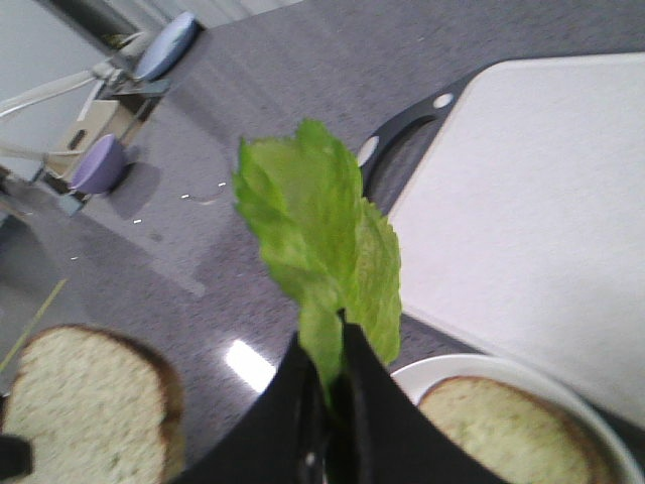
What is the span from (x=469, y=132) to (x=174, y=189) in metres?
0.505

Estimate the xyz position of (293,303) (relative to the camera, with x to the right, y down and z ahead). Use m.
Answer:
(-0.023, 0.065, 0.445)

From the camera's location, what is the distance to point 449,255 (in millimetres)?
357

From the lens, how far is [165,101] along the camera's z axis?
108.2cm

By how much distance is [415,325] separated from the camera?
0.348 m

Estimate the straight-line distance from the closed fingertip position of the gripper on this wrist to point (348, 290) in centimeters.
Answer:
1.8

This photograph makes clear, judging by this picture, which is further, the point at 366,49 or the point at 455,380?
the point at 366,49

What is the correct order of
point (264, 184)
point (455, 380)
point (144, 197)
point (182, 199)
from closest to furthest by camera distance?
point (264, 184) < point (455, 380) < point (182, 199) < point (144, 197)

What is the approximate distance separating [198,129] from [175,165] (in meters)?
0.078

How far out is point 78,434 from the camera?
0.894 ft

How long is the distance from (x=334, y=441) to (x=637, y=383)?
208 mm

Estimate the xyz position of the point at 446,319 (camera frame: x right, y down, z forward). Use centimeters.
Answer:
(8.4, 5.9, 32.9)

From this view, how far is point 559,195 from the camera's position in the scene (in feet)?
1.072

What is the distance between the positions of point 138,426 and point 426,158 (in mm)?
300

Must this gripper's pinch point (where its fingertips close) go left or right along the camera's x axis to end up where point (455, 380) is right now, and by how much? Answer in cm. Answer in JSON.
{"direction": "right", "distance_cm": 7.4}

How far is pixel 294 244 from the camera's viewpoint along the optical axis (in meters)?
0.104

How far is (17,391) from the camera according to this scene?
287mm

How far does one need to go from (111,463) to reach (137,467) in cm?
1.6

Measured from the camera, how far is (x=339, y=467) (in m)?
0.097

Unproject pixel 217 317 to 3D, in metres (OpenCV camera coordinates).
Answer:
(-0.105, 0.089, 0.510)

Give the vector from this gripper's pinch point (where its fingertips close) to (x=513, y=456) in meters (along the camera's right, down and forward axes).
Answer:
(0.088, 0.074, 0.118)

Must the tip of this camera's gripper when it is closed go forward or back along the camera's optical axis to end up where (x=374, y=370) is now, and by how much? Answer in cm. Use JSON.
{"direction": "back", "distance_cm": 2.6}

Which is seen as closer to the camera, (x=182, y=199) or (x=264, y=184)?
(x=264, y=184)

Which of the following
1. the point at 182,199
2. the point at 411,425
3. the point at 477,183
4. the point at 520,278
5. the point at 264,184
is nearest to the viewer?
the point at 411,425

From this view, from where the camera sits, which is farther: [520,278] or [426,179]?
[426,179]

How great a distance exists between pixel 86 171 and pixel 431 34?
0.762m

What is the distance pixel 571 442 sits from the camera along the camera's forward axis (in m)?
0.228
